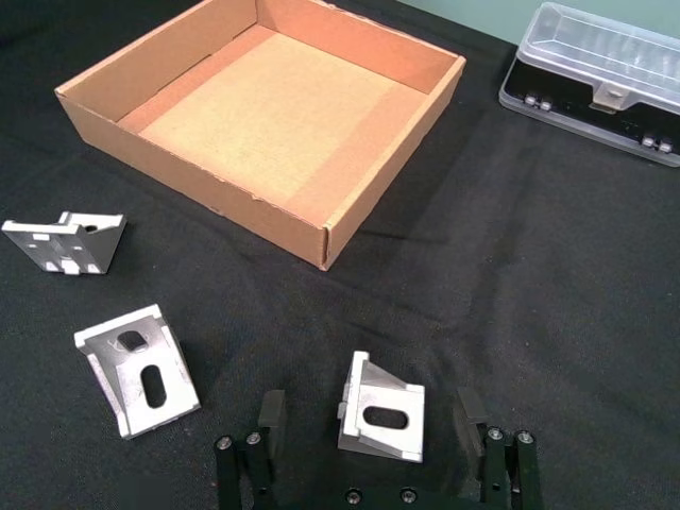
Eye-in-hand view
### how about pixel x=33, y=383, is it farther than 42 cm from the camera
no

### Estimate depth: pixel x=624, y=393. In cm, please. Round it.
roughly 22 cm

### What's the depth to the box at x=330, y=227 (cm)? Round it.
roughly 21 cm

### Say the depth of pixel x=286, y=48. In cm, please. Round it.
roughly 37 cm

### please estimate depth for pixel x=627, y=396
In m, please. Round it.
roughly 0.22 m

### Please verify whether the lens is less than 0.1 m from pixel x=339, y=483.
no

